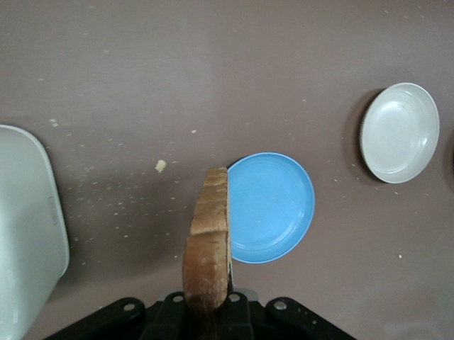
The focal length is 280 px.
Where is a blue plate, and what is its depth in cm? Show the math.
Pixel: (272, 197)
Edge pixels: (269, 152), (275, 259)
Apparent span = √((275 - 269)² + (259 - 152)²) = 107 px
Real span ≈ 19.7 cm
Distance from the camera = focal length · real span / apparent span = 280 · 19.7 / 107 = 51.6 cm
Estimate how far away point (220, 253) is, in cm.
11.6
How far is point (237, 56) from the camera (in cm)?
43.8
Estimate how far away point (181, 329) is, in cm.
9.4
